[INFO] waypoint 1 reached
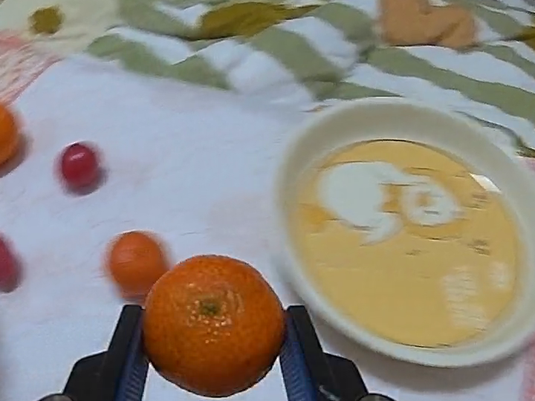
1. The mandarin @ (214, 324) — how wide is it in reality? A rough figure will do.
3 centimeters
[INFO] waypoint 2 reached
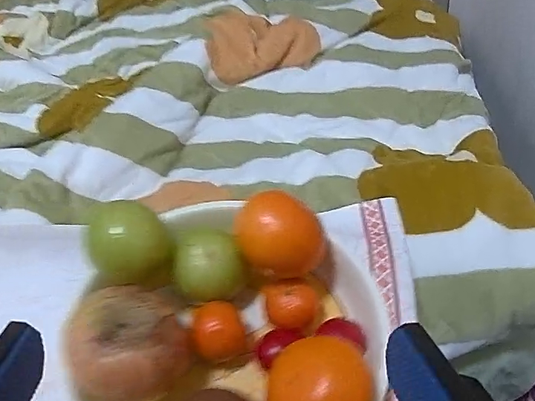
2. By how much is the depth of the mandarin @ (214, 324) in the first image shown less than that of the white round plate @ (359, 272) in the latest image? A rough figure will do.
18 centimeters
